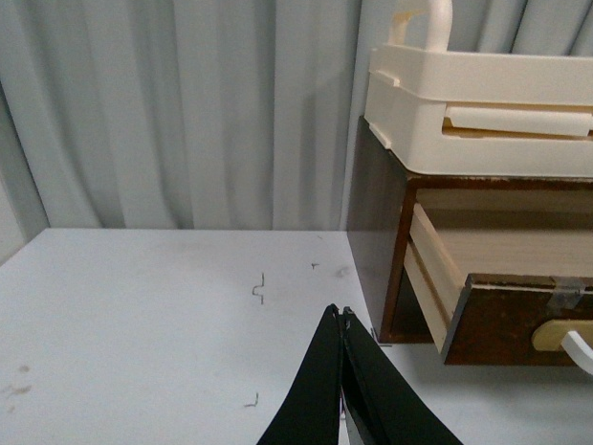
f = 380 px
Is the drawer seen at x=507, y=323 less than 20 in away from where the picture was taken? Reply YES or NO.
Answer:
YES
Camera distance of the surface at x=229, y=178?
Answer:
Approximately 25.2 in
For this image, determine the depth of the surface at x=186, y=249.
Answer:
Approximately 25.3 in
